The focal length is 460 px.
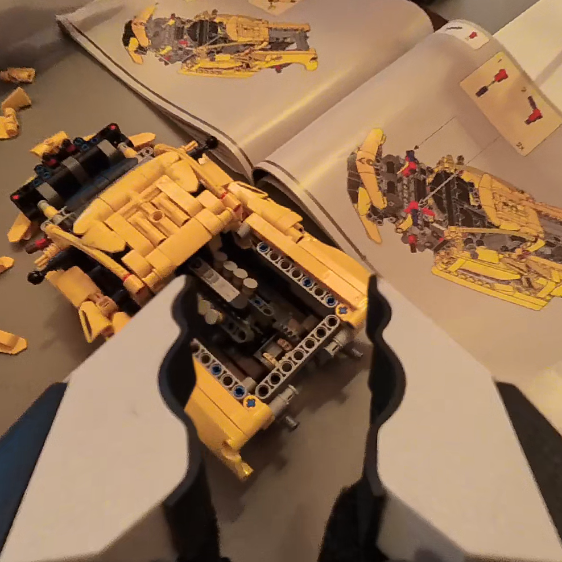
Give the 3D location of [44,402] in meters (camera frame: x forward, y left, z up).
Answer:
(0.086, 0.045, -0.024)

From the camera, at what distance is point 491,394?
0.283 ft

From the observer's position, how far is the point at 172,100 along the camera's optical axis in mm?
359

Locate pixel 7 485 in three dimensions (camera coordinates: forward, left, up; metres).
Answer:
(0.069, 0.043, -0.032)

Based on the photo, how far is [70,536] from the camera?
2.41 inches

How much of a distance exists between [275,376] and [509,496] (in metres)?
0.157

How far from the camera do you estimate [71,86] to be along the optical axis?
15.55 inches

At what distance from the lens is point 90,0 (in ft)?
1.480

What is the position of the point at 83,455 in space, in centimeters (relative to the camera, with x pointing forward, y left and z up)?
(7.4, 3.3, -3.0)

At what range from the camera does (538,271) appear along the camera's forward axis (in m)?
0.277

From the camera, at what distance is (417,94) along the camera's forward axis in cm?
31.5

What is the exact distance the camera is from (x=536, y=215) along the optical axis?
0.295 meters

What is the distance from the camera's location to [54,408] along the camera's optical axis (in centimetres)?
8.5
